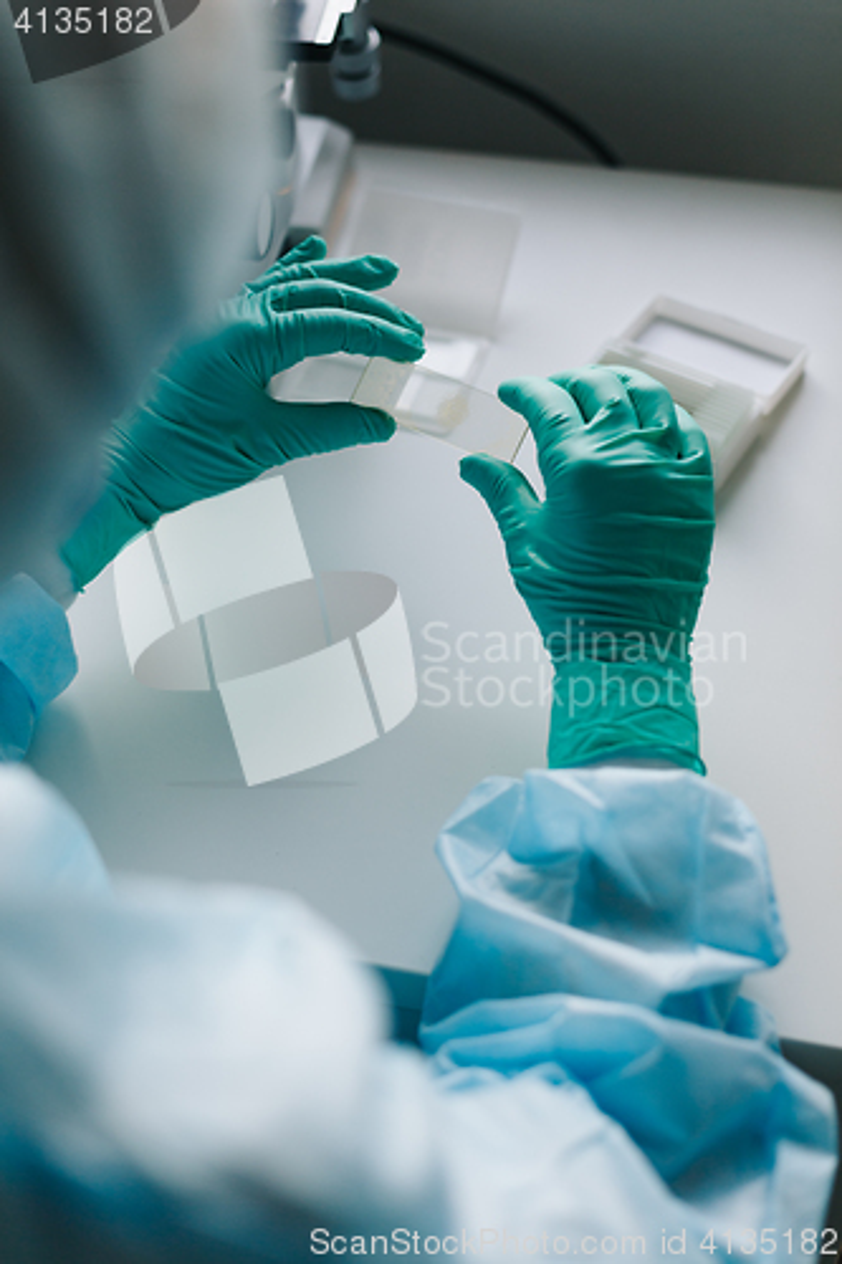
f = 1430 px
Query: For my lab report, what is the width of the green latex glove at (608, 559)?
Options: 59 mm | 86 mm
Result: 86 mm
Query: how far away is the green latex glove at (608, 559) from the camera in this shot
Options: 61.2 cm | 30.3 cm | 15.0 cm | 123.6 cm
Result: 61.2 cm
